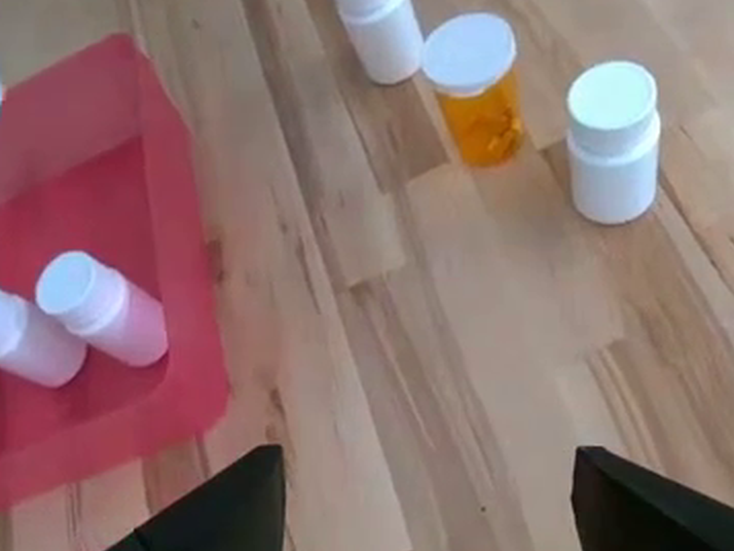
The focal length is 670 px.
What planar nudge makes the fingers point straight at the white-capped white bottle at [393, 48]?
left 0.001 metres, up 0.087 metres

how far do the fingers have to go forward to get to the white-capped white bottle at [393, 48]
0.330 metres

